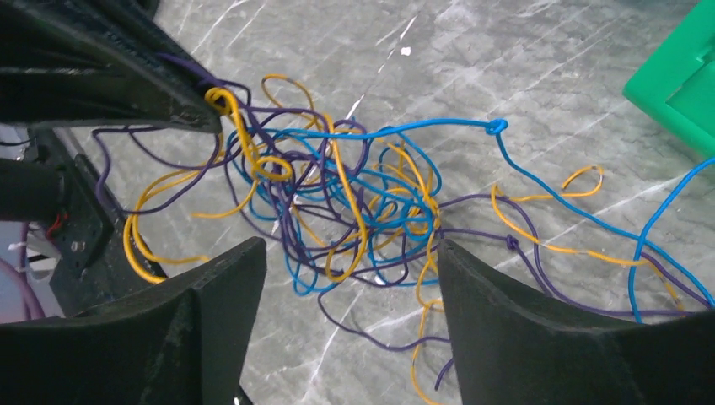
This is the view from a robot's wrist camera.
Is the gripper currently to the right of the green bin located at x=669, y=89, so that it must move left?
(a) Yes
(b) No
(b)
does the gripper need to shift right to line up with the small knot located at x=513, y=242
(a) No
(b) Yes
(b)
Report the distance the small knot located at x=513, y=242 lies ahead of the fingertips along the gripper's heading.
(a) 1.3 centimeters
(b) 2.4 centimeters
(b)
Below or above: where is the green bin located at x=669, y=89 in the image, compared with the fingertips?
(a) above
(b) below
(a)
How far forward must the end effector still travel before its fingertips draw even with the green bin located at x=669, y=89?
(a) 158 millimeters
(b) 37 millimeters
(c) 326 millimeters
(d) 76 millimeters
(b)
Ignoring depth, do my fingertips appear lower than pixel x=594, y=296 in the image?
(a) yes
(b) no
(b)
